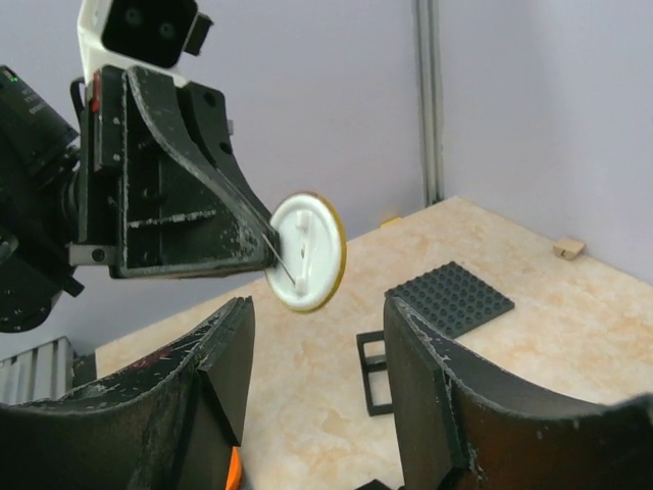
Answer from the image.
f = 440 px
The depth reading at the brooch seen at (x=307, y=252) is 6.2 inches.
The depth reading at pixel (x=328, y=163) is 31.4 inches.
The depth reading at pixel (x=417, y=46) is 30.8 inches.
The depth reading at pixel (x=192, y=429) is 3.2 inches.
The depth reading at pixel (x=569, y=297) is 23.4 inches.
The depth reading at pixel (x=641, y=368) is 19.0 inches.
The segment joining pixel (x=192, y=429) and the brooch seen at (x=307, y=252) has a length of 3.3 inches.
